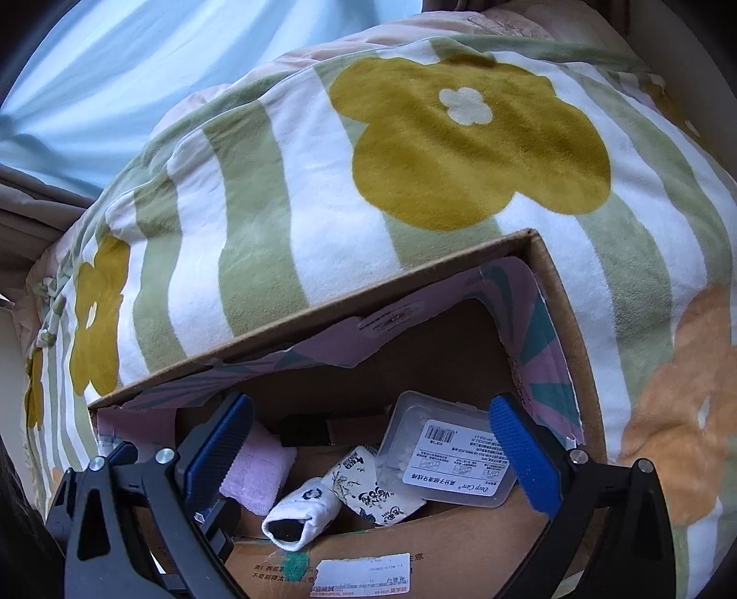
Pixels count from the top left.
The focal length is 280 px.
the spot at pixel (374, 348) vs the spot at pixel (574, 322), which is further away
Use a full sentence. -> Out of the spot at pixel (374, 348) and the spot at pixel (574, 322), the one further from the camera is the spot at pixel (374, 348).
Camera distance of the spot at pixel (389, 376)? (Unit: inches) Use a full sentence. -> The camera depth at the spot at pixel (389, 376) is 7 inches.
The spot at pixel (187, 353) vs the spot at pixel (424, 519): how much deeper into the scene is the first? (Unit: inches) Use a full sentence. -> The camera's distance to the spot at pixel (187, 353) is greater than its distance to the spot at pixel (424, 519) by 2 inches.
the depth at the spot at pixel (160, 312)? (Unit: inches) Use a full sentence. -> The distance from the camera to the spot at pixel (160, 312) is 8 inches.
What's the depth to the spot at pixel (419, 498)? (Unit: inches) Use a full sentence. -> Seen from the camera, the spot at pixel (419, 498) lies at a depth of 6 inches.
